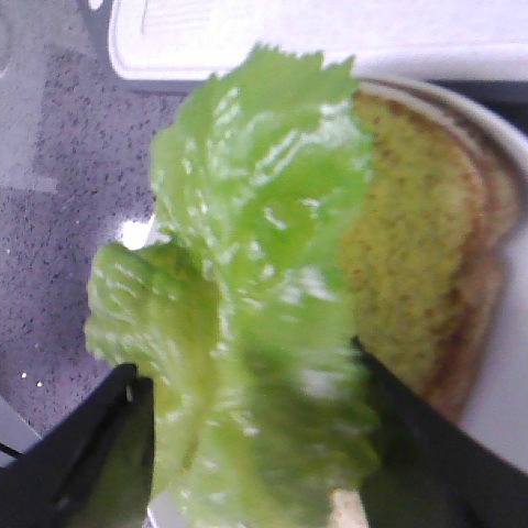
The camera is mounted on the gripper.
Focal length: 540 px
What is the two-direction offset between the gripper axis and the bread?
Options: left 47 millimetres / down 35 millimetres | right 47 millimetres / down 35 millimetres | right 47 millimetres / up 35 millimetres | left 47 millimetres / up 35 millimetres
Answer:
right 47 millimetres / up 35 millimetres
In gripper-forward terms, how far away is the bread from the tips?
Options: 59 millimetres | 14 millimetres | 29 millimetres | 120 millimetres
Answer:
29 millimetres
